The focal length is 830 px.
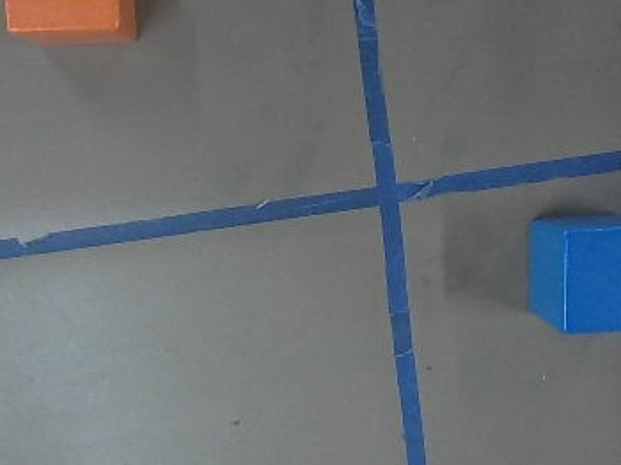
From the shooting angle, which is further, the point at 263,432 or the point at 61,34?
the point at 263,432

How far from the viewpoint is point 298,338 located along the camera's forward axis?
1.416 feet

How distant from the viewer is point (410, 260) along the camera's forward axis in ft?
1.412

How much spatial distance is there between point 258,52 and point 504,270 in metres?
0.168

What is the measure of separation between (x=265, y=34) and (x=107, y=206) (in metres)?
0.117

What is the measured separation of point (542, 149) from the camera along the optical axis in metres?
0.428

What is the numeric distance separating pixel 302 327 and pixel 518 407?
124mm

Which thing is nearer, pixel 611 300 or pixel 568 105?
pixel 611 300

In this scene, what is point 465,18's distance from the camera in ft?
1.375

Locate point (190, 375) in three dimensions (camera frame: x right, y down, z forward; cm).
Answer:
(-6.3, 7.6, 43.1)

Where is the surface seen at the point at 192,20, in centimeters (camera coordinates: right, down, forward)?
(-5.8, -10.3, 41.2)

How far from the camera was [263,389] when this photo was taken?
1.422 ft

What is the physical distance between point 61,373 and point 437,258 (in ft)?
0.678

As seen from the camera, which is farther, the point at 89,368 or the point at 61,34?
the point at 89,368

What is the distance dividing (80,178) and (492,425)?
0.252 m

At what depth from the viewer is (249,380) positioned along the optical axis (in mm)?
433

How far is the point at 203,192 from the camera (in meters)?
0.421

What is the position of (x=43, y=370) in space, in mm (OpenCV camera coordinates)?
(-141, 73, 426)

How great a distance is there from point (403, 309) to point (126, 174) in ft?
0.520

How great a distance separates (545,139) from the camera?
0.427 metres

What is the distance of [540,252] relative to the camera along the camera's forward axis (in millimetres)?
418
